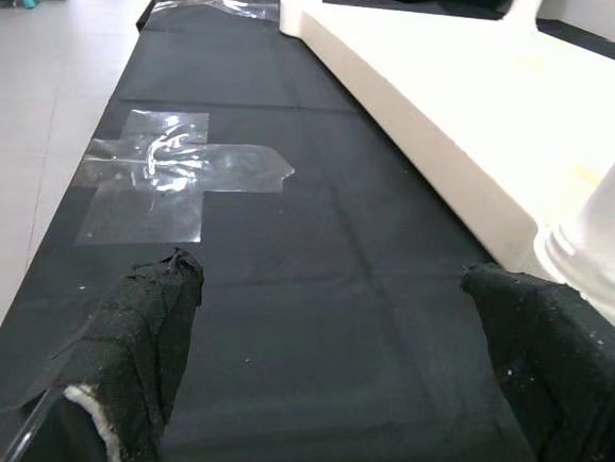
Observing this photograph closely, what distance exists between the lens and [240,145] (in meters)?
0.281

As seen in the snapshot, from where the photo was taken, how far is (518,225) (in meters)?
0.205

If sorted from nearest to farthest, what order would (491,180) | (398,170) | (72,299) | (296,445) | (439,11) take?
(296,445) → (72,299) → (491,180) → (398,170) → (439,11)

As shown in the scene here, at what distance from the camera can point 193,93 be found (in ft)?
1.099

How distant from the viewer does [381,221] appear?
23.2 cm

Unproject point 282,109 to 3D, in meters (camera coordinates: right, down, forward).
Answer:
(-0.019, -0.094, 0.332)

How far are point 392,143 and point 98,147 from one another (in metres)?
0.191

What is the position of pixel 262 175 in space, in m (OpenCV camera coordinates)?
(-0.026, -0.033, 0.255)

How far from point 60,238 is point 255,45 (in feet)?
1.073

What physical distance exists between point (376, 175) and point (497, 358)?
7.48 inches

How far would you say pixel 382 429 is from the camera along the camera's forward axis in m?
0.145

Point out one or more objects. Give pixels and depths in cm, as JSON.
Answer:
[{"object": "white table", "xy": [594, 256], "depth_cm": 16.2}]

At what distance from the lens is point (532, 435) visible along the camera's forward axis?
78mm

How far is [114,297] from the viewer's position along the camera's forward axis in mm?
76

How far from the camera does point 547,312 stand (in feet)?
0.247

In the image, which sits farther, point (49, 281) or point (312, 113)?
point (312, 113)

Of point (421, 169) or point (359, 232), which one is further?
point (421, 169)

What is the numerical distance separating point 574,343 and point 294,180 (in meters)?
0.199
